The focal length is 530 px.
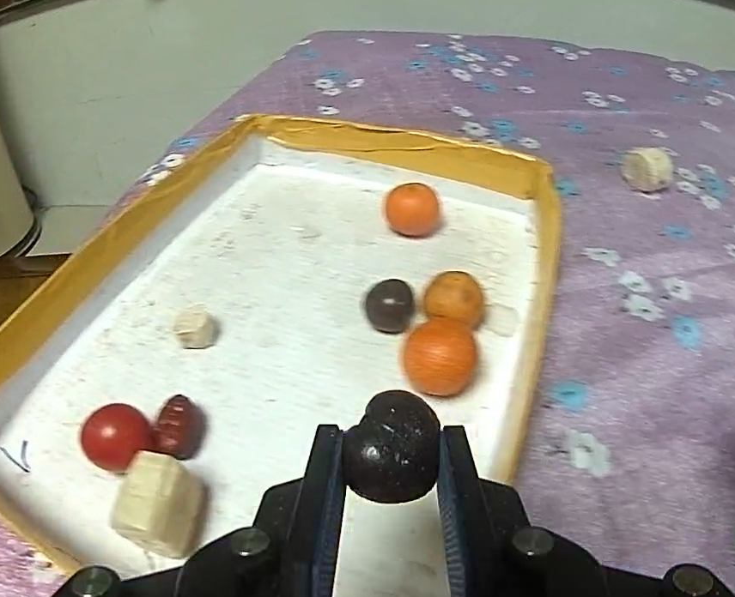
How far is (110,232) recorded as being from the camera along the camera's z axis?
10.39 inches

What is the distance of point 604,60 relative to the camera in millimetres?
604

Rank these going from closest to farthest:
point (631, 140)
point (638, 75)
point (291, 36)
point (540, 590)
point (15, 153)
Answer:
point (540, 590) < point (631, 140) < point (638, 75) < point (291, 36) < point (15, 153)

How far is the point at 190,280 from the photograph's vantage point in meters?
0.289

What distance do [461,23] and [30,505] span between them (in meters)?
1.338

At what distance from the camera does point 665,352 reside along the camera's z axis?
0.240 meters

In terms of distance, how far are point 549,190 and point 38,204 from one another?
84.64 inches

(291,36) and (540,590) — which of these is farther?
(291,36)

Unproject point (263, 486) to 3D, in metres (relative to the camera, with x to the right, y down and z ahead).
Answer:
(-0.042, 0.074, 0.198)

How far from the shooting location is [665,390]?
0.732ft

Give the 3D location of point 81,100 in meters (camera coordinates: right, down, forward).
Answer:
(-0.962, -0.659, 1.498)

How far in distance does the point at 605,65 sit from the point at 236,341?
1.951 ft

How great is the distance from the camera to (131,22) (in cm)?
130.3

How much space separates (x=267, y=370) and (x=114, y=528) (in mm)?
104

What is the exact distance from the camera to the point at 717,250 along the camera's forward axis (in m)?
0.303

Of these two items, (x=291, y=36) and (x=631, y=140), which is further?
(x=291, y=36)

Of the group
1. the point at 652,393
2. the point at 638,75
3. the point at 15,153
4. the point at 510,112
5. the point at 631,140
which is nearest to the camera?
the point at 652,393

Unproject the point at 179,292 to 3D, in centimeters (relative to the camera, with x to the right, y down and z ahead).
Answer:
(-10.4, -0.3, 28.1)

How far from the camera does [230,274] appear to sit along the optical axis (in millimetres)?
293

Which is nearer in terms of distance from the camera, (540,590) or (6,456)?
(540,590)

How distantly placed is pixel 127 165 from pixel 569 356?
176.1cm

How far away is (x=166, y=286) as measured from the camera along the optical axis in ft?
0.933

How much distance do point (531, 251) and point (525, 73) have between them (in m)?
0.357
